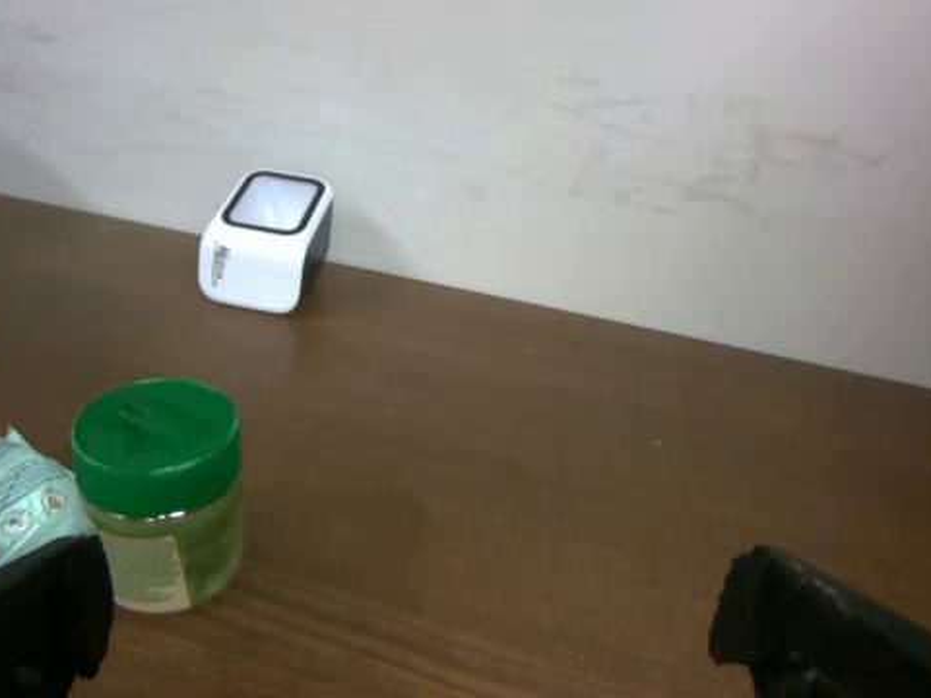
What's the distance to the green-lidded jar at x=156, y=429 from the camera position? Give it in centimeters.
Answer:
25.8cm
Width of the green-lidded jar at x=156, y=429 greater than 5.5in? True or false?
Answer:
false
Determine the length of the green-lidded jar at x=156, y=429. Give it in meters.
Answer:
0.100m
